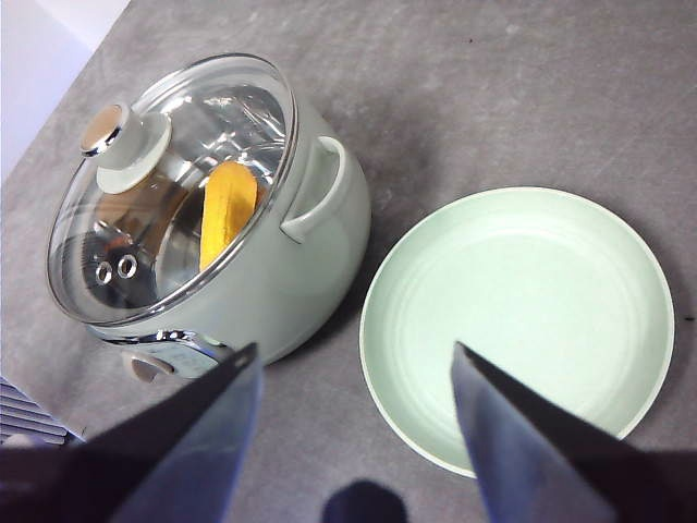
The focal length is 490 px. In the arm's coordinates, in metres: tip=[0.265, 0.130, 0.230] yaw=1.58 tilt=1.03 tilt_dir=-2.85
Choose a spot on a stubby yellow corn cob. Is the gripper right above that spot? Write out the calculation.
Stubby yellow corn cob: pixel (231, 187)
Going straight down, the gripper lands at: (504, 492)
Error right in the image ≈ -0.173 m
Error up in the image ≈ 0.229 m
Image right, in the arm's axes = (cos(yaw), sin(yaw)) = (cos(1.58), sin(1.58)) = (-0.009, 1.000)
Image up, in the arm's axes = (-sin(yaw), cos(yaw)) = (-1.000, -0.009)
Move = error right * image right + error up * image up = -0.173 * (-0.009, 1.000) + 0.229 * (-1.000, -0.009) = (-0.227, -0.175) m
Target = tip + move = (0.265, 0.130) + (-0.227, -0.175) = (0.038, -0.045) m
Length of the move = sqrt((-0.227)^2 + (-0.175)^2) = 0.287 m
Lined up (within 0.02 m)? 0.287 >= 0.02, so no
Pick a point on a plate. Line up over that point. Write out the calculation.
Plate: pixel (530, 275)
Going straight down, the gripper lands at: (504, 492)
Error right in the image ≈ 0.043 m
Error up in the image ≈ 0.136 m
Image right, in the arm's axes = (cos(yaw), sin(yaw)) = (cos(1.58), sin(1.58)) = (-0.009, 1.000)
Image up, in the arm's axes = (-sin(yaw), cos(yaw)) = (-1.000, -0.009)
Move = error right * image right + error up * image up = 0.043 * (-0.009, 1.000) + 0.136 * (-1.000, -0.009) = (-0.136, 0.042) m
Target = tip + move = (0.265, 0.130) + (-0.136, 0.042) = (0.129, 0.172) m
Length of the move = sqrt((-0.136)^2 + 0.042^2) = 0.142 m
Already lined up (within 0.02 m)? 0.142 >= 0.02, so no
